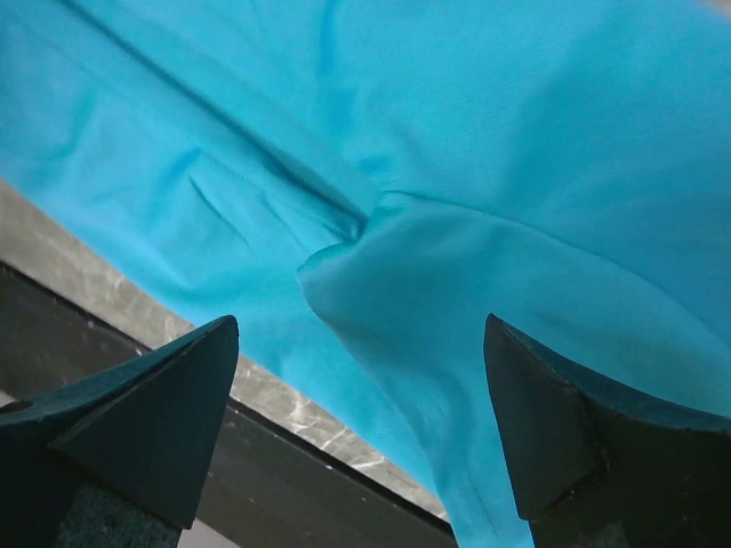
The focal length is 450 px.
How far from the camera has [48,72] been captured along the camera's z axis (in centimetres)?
22.3

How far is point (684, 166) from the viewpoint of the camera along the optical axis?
146 mm

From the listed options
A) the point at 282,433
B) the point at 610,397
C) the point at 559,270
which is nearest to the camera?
the point at 610,397

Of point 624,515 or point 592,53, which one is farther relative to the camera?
point 592,53

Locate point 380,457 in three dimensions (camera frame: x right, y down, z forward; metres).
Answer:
(0.003, 0.101, 0.244)

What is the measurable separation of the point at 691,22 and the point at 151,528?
7.73 inches

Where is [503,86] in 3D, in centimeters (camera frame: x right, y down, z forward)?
(4.5, -6.5, 15.7)

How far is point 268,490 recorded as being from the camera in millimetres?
283

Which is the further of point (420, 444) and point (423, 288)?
point (420, 444)

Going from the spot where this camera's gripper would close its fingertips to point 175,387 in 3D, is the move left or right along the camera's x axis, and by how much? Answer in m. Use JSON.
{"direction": "left", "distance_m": 0.040}

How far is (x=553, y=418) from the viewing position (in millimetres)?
89

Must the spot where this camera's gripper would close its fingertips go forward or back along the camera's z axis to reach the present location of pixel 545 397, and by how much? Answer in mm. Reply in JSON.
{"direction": "back", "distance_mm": 56}

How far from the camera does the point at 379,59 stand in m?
0.170

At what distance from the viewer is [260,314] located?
21.9 cm

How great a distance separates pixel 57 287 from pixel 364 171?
0.786 ft

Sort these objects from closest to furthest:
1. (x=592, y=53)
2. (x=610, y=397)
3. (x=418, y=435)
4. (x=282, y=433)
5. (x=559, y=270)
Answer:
(x=610, y=397) → (x=592, y=53) → (x=559, y=270) → (x=418, y=435) → (x=282, y=433)

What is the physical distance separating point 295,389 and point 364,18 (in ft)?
0.607

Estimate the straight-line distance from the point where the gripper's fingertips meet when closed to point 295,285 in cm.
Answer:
7.0

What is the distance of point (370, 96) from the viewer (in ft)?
0.578

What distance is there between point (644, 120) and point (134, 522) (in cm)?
17.7

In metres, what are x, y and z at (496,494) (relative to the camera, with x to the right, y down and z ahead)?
(0.058, 0.107, 0.213)

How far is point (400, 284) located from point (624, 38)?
4.44 inches

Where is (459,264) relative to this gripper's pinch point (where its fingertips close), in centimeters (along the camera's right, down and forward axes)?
(3.9, -2.1, 2.8)

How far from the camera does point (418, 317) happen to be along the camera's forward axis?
0.616ft

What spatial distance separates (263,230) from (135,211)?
74mm

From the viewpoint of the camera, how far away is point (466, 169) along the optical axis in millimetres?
168

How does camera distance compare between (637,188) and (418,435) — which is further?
(418,435)
